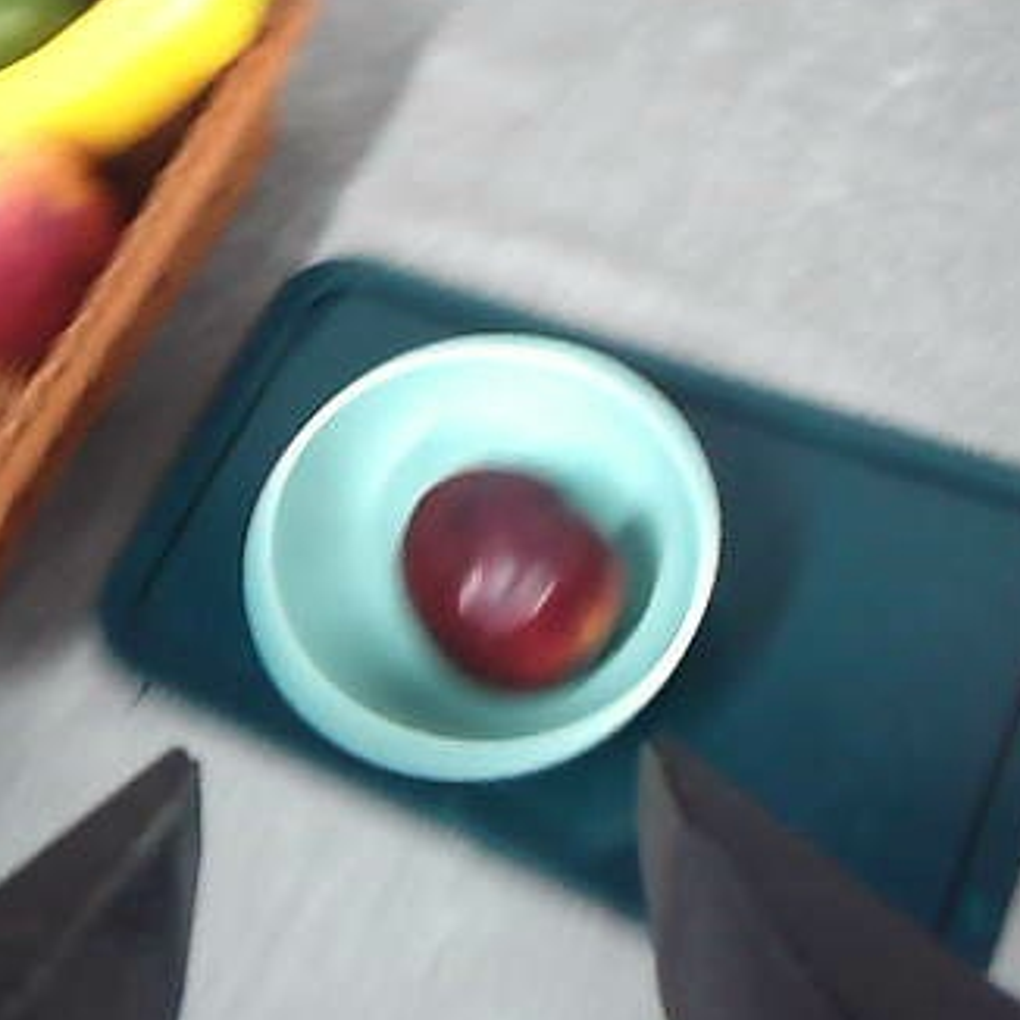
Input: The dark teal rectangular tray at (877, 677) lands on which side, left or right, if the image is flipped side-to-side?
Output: Left.
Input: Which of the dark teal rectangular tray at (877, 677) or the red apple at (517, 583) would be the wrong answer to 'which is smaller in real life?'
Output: The dark teal rectangular tray.
